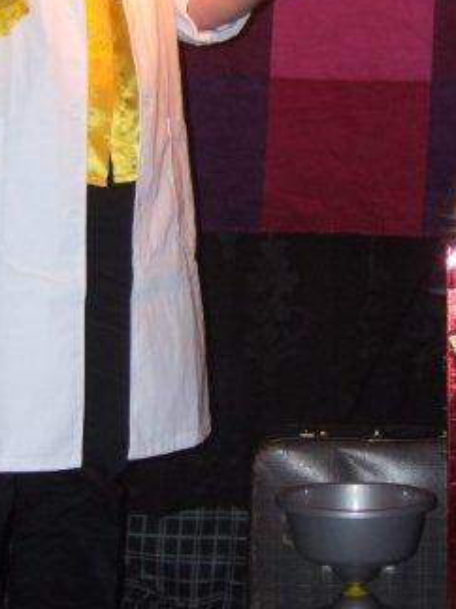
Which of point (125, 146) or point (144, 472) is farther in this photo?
point (144, 472)

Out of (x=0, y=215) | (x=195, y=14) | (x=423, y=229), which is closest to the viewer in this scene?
(x=0, y=215)

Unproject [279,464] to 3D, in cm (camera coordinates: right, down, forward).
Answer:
(11, 33, 272)

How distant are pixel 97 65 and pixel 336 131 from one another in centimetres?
94

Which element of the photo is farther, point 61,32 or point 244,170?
point 244,170

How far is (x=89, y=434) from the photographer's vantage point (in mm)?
2087

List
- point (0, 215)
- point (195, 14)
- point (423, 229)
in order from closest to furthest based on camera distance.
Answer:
point (0, 215)
point (195, 14)
point (423, 229)

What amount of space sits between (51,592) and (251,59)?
126 cm

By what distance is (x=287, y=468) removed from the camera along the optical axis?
8.92ft

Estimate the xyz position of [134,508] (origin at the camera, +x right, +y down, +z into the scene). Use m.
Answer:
(-0.21, 0.46, 2.99)

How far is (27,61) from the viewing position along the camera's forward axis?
195 cm

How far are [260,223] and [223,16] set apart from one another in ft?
2.34

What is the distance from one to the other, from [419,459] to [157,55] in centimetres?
105

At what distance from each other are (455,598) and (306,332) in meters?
1.07

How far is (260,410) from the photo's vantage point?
3.02 meters

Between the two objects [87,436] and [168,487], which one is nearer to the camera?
[87,436]

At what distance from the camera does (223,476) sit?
303 cm

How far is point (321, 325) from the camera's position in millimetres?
2989

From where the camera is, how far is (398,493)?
8.61 feet

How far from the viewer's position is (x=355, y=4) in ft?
9.27

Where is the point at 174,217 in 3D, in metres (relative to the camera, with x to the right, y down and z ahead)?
(-0.09, -0.14, 2.14)

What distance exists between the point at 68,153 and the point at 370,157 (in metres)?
1.04

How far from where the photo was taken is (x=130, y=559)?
2988 mm
